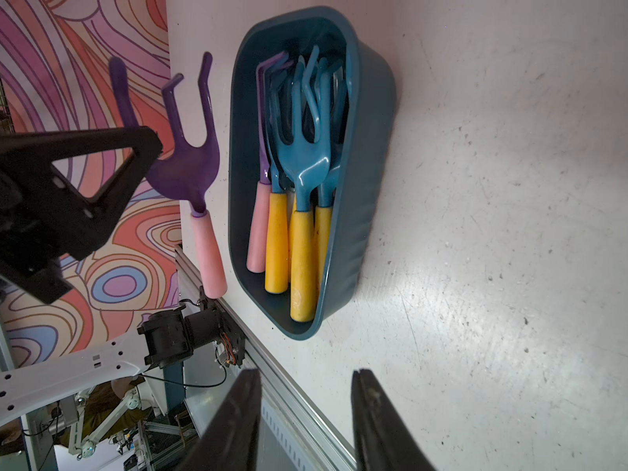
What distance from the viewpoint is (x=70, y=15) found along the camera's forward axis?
50.3cm

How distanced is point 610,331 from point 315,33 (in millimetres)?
251

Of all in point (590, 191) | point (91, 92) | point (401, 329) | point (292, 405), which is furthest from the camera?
point (91, 92)

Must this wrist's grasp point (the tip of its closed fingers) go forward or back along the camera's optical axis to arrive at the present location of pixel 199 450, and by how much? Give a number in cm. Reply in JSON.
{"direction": "back", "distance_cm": 3.3}

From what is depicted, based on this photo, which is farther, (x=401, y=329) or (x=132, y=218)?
(x=132, y=218)

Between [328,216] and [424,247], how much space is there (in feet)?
0.292

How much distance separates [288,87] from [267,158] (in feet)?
0.212

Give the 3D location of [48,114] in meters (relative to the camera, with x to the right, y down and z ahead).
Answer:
(-0.530, -0.226, 0.523)

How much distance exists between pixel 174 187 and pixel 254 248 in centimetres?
11.3

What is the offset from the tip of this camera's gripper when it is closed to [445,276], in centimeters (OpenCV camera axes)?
(9.8, -2.2, 10.3)

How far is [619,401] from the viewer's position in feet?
0.462

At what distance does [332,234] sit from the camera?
0.199 m

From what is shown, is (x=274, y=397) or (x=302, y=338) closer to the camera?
(x=302, y=338)

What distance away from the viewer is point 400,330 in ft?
0.770

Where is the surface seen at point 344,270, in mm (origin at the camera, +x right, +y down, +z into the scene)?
(26, 29, 231)

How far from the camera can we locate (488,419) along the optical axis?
19.1 centimetres

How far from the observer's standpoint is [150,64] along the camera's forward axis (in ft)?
1.928

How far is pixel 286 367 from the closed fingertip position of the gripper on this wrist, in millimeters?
327

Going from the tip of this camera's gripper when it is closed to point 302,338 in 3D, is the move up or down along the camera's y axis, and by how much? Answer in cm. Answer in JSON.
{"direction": "down", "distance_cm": 4.0}

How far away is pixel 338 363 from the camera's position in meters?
0.303

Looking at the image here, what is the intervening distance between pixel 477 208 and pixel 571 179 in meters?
0.046

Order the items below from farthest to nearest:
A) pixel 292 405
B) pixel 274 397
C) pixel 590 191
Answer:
pixel 274 397 → pixel 292 405 → pixel 590 191

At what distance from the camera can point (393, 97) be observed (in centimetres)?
20.0

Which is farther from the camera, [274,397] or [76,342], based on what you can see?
[76,342]

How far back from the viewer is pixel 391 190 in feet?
0.722

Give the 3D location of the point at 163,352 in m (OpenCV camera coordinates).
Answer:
(-0.266, 0.193, 0.465)

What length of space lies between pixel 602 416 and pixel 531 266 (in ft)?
0.269
